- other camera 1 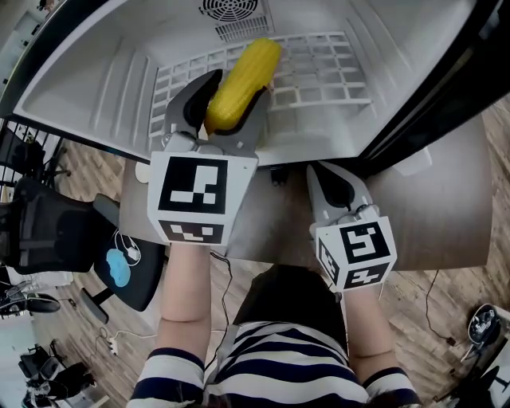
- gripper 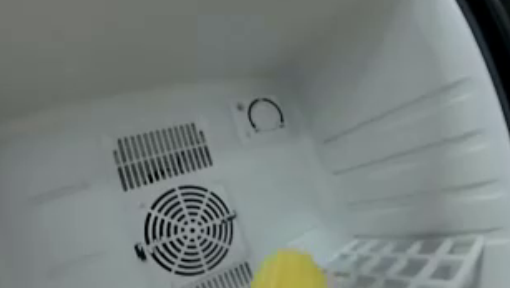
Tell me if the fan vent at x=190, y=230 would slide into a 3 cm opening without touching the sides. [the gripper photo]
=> no
